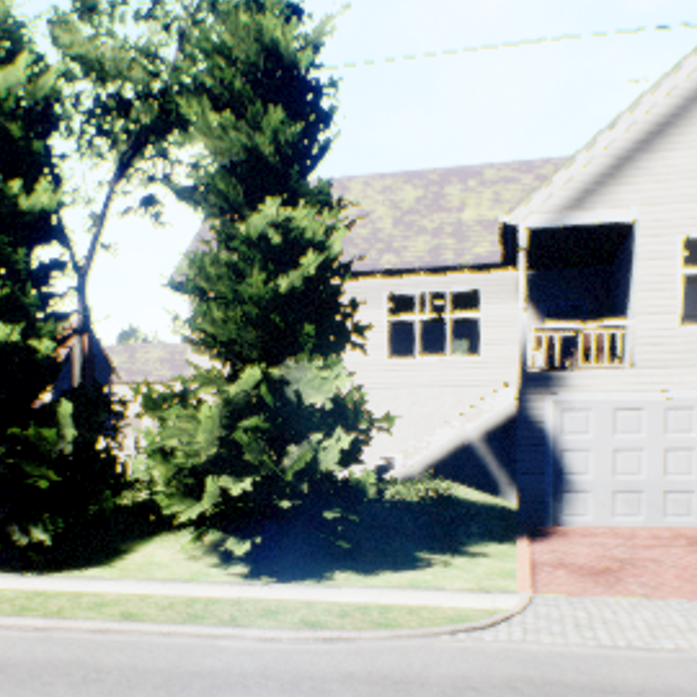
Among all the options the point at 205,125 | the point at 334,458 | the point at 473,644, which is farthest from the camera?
the point at 205,125

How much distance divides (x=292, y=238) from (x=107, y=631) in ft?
24.0

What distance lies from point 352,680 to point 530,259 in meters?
16.3

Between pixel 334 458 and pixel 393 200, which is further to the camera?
pixel 393 200

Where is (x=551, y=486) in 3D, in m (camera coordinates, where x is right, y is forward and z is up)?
(4.60, 18.81, -3.25)

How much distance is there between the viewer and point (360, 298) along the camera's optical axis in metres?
25.3

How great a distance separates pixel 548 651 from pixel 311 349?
7.80m

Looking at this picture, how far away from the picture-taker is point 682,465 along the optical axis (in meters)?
18.4

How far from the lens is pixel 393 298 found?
2854 cm

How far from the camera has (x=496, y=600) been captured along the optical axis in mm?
12144

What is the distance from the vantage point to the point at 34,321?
637 inches

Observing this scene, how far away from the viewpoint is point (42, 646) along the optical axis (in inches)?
384

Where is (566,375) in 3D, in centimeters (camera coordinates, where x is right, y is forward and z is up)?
(487, 1903, -75)

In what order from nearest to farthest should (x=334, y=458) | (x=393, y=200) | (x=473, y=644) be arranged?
(x=473, y=644) < (x=334, y=458) < (x=393, y=200)

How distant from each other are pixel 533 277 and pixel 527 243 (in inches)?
135

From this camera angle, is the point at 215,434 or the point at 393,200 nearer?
the point at 215,434

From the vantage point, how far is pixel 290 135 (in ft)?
50.0

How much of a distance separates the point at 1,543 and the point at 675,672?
39.5 ft

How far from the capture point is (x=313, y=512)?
14.9 meters

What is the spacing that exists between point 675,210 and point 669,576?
853 cm

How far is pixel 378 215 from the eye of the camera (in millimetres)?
28085

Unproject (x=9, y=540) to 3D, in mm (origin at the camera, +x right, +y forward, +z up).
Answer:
(-7021, 16291, -4001)

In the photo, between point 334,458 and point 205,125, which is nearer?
point 334,458
